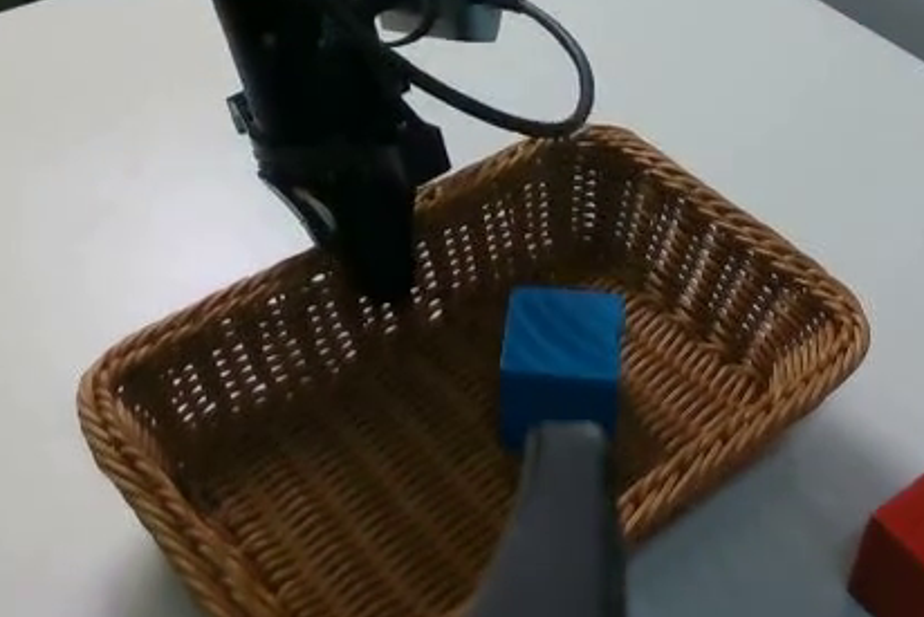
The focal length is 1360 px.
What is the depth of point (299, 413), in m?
0.606
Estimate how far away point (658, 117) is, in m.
0.802
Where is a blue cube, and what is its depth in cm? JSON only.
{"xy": [564, 333], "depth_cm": 57.1}
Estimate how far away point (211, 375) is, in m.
0.583
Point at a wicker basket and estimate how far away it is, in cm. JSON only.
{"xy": [294, 434], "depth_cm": 59.7}
